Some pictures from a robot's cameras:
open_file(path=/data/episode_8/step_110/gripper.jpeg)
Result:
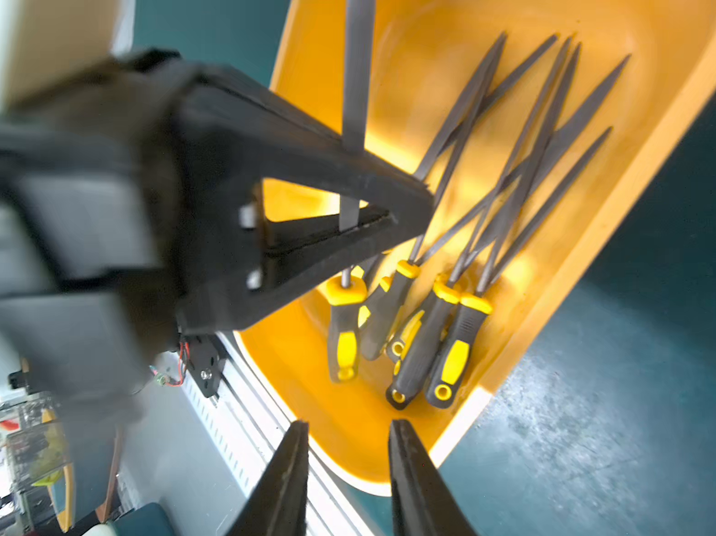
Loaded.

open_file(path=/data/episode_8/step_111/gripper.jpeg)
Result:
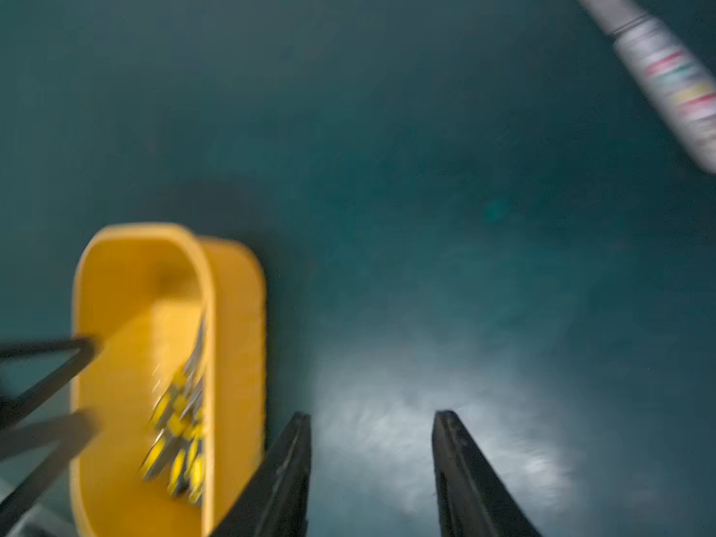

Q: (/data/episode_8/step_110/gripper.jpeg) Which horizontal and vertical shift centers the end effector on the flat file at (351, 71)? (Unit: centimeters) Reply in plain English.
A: Move the gripper 0.4 cm right and 9.5 cm up.
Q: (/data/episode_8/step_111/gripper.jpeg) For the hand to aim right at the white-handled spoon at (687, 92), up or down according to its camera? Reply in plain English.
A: Direction: up.
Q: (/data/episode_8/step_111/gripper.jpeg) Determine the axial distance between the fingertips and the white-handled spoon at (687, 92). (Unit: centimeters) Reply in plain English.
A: Close to 12.2 cm.
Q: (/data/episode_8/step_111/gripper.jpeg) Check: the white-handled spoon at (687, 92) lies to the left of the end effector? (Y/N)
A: N
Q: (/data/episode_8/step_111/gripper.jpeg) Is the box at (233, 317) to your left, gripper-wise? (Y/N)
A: Y
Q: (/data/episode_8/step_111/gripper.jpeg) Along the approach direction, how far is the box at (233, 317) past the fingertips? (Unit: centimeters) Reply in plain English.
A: Around 12.9 cm to go.
